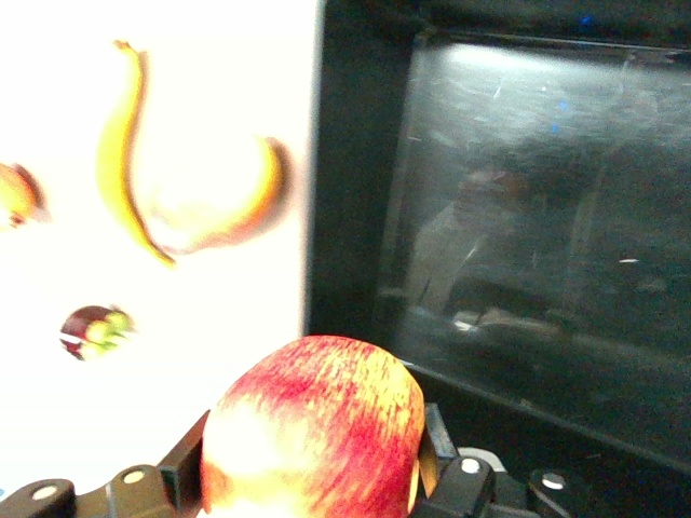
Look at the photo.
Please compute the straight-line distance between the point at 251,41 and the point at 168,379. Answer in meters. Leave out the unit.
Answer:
0.365
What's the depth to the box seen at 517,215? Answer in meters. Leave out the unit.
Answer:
0.238
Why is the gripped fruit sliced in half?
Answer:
The gripped fruit isn't sliced; it looks whole.
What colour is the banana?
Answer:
Yellow
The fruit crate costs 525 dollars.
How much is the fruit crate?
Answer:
525 dollars
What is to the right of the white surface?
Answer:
A black bin with a shiny interior is to the right of the white surface.
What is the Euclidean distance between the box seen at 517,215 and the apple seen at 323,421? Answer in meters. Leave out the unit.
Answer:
0.177
